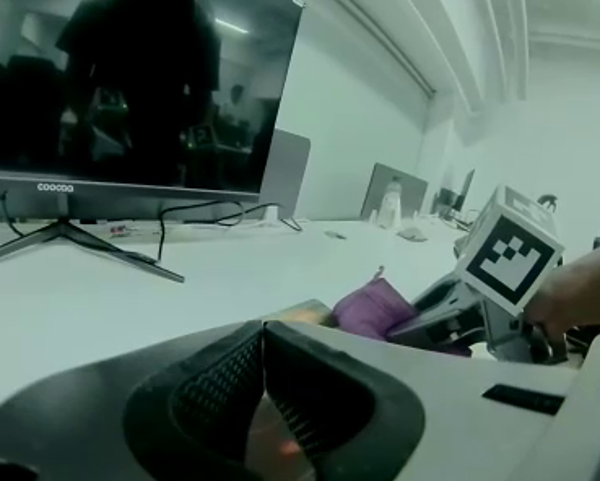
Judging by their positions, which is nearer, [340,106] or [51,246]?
[51,246]

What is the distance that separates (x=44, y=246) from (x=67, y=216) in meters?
0.057

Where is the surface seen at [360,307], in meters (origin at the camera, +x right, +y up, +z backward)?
(0.073, -0.081, -0.298)

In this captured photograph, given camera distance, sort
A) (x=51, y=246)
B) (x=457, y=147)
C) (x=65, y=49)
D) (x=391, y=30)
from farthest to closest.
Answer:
(x=457, y=147) → (x=391, y=30) → (x=51, y=246) → (x=65, y=49)

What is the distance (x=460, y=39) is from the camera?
3.736ft

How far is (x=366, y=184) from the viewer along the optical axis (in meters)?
1.473

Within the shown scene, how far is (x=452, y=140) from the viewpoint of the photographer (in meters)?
1.903

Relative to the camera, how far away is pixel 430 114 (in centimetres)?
181.3

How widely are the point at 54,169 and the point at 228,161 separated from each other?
9.36 inches

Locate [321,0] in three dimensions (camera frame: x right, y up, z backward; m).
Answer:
(0.133, 0.999, -0.756)

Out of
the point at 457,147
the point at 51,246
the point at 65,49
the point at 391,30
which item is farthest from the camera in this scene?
the point at 457,147

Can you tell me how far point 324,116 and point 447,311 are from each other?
3.327 ft

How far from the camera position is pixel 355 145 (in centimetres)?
125.1

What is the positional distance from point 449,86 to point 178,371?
236.9 centimetres

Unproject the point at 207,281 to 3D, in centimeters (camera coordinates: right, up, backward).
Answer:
(-12.9, -6.1, -33.1)

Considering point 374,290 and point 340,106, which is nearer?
point 374,290

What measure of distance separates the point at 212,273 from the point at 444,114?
221.9 centimetres

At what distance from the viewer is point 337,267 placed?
1.671 feet

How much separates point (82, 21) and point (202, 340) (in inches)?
13.15

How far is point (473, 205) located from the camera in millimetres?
2464

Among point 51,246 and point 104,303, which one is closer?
point 104,303

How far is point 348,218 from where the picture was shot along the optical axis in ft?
4.805

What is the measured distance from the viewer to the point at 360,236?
2.541ft
